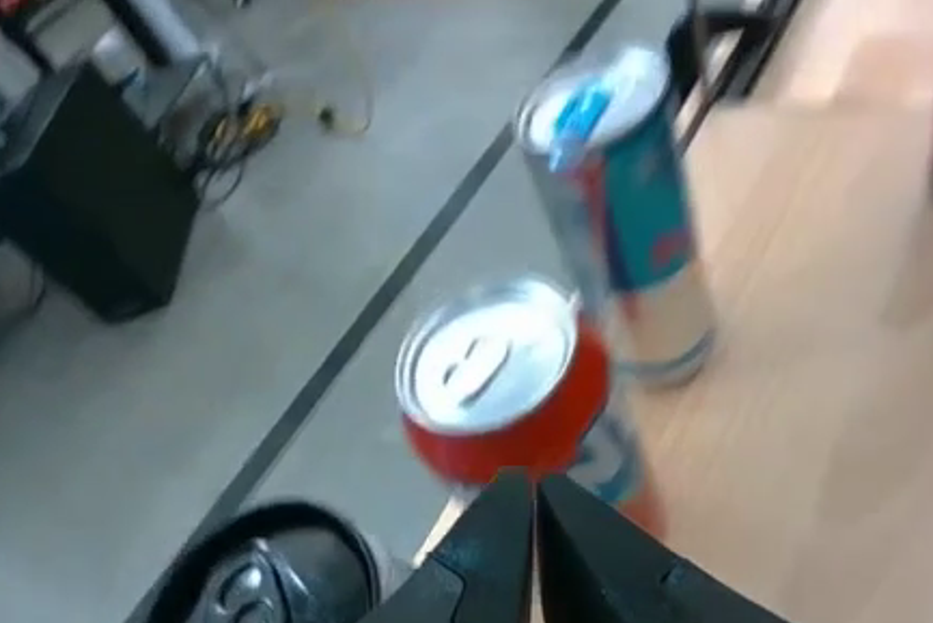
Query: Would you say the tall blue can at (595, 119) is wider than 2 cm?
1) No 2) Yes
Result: 2) Yes
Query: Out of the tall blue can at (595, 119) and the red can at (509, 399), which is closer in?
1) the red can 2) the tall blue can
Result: 1) the red can
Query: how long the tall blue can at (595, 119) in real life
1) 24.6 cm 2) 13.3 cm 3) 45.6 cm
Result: 2) 13.3 cm
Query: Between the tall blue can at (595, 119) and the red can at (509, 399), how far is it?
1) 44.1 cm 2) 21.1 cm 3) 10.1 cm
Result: 3) 10.1 cm
